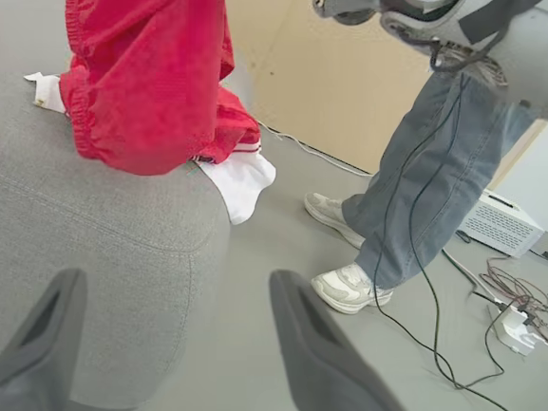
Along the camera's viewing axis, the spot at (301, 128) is 1947 mm out.
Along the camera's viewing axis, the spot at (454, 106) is 1037 mm out.
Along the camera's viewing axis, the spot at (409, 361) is 1075 mm out.
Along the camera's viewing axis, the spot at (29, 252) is 400 mm out.
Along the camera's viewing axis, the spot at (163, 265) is 436 mm out.
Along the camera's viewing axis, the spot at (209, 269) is 488 mm out.
